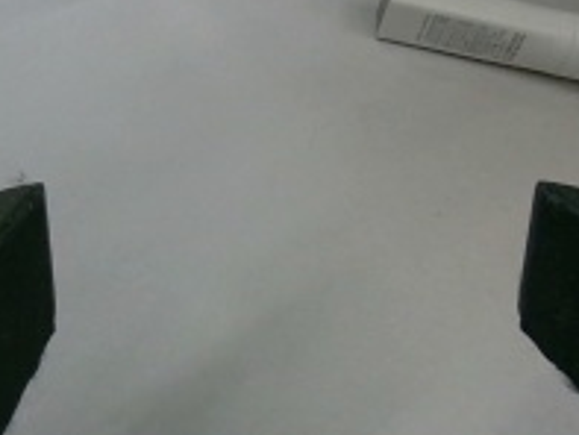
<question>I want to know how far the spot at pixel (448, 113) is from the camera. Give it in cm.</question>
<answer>23.3</answer>
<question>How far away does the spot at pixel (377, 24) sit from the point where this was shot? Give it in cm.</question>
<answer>24.9</answer>
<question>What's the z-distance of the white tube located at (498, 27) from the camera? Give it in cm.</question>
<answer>24.0</answer>
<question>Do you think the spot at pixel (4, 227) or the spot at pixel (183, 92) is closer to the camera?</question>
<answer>spot at pixel (4, 227)</answer>
